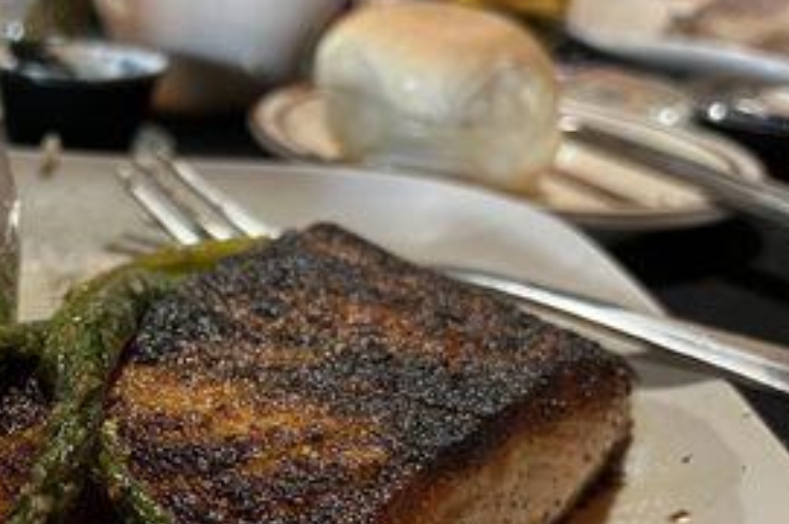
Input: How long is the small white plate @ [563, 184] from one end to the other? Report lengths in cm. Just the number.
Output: 15.8
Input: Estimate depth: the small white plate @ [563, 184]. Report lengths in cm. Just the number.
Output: 64.3
